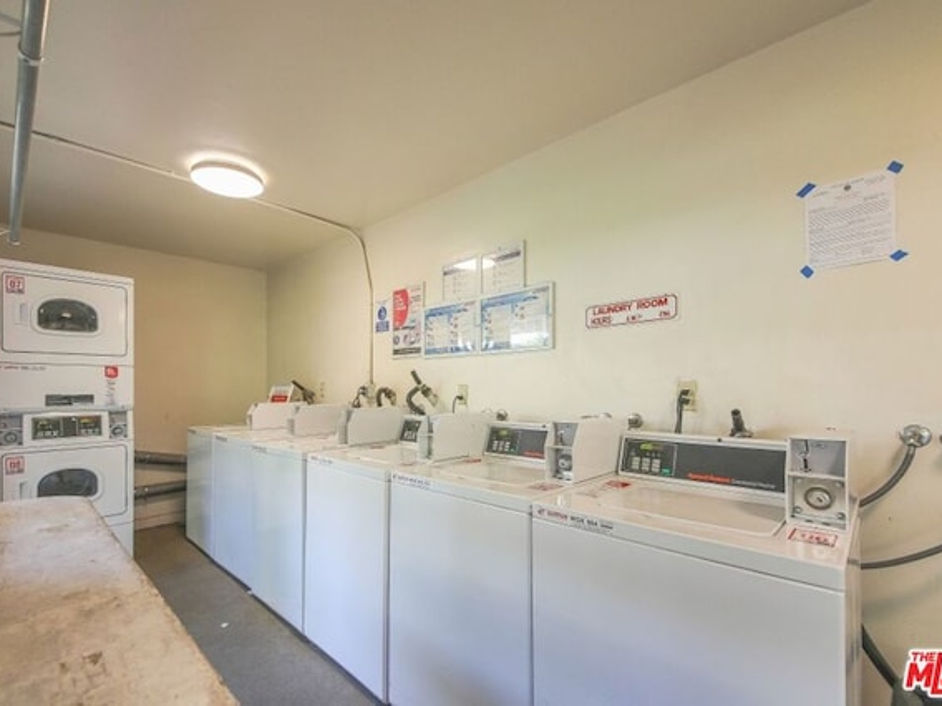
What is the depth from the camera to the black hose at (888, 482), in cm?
137.3
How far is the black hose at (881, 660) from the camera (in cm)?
135.6
